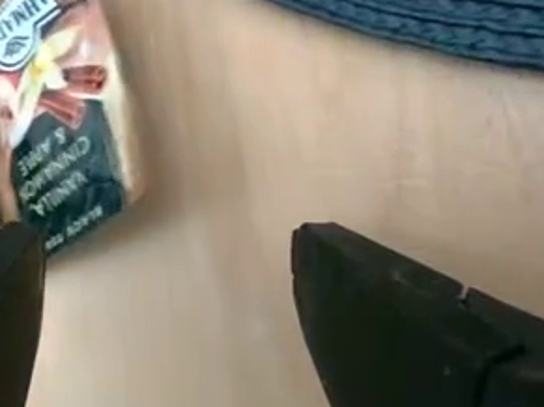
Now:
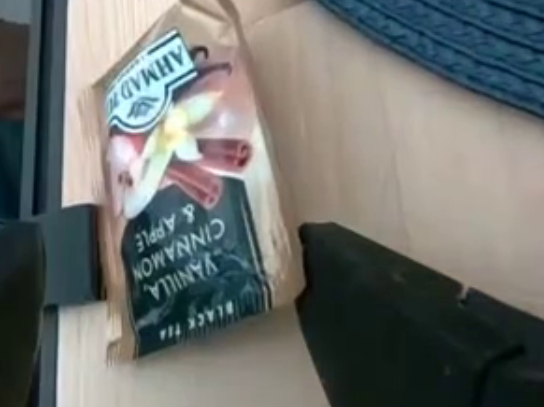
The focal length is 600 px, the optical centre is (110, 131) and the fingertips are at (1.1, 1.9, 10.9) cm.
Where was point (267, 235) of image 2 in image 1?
[122, 143]
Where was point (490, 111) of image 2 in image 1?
[295, 20]
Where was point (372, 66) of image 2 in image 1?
out of view
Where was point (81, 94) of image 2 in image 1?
out of view
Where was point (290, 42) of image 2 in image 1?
out of view
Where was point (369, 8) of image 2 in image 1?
out of view
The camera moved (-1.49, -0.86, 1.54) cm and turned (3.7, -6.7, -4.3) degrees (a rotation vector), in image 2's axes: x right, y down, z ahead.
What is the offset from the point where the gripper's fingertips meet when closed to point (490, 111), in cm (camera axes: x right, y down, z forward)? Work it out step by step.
Same point in image 1: (295, 20)
Lens distortion: small
Without the rotation = (295, 20) rotated by (-3.7, 6.7, 4.3) degrees = (380, 73)
Shift in x = 380 - 490 = -110 px
Pixels from centre = 380 - 110 = 270 px
Depth = (focal length · move right - pixels from centre · move ahead) / shift = (600 · (-1.49) - 270 · 1.54) / (-110) = (-894 - 415.8) / (-110) = -1309.8 / (-110) = 11.9 cm
Right of the camera = (x - centre x) · depth / focal length = (490 - 110) · 11.9 / 600 = 7.5 cm
Down from the camera = (y - centre y) · depth / focal length = (111 - 131) · 11.9 / 600 = -0.4 cm
Offset = (right, down, depth) - fingertips = (7.5, -0.4, 11.9) - (1.1, 1.9, 10.9) = (6.4, -2.3, 1.0) cm
Between the fingers? no
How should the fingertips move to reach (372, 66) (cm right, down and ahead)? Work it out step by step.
Same point in image 1: out of view, so can't triangulate
Depth by eye ≈ 13.7 cm
Right of the camera = (x - centre x) · depth / focal length = (372 - 110) · 13.7 / 600 = 6.0 cm
Down from the camera = (y - centre y) · depth / focal length = (66 - 131) · 13.7 / 600 = -1.5 cm
Offset = (right, down, depth) - fingertips = (6.0, -1.5, 13.7) - (1.1, 1.9, 10.9) = (4.9, -3.4, 2.8) cm
Between the fingers? no
